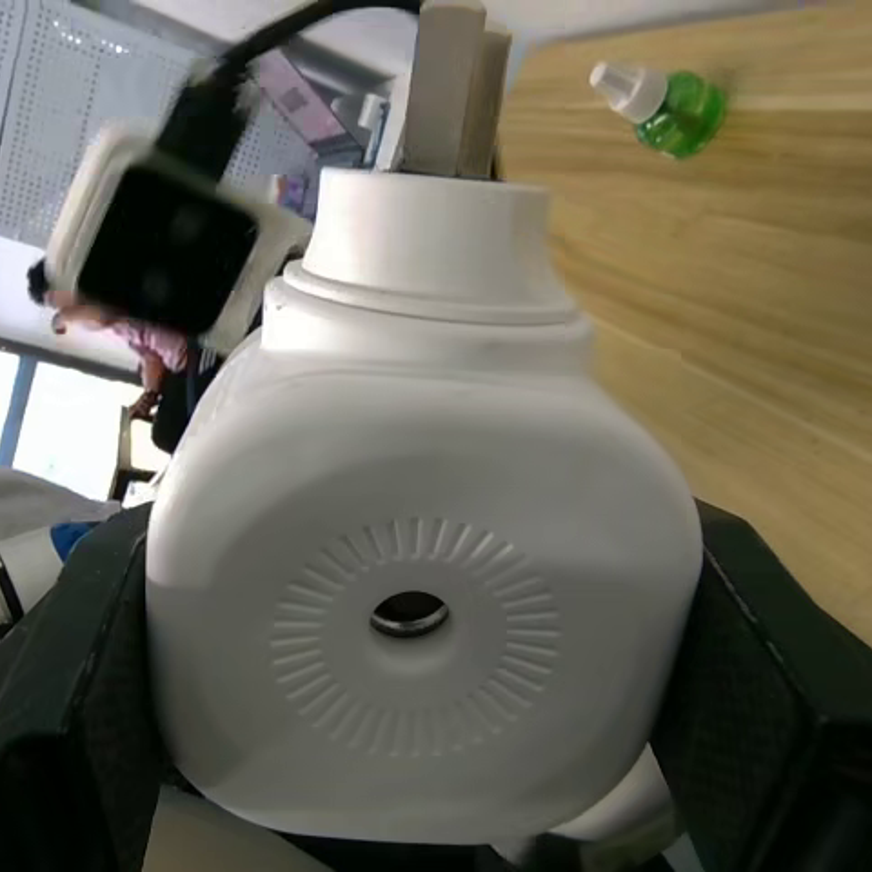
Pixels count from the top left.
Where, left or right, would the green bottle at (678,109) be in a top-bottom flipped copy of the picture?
right
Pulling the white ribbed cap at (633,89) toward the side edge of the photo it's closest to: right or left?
right
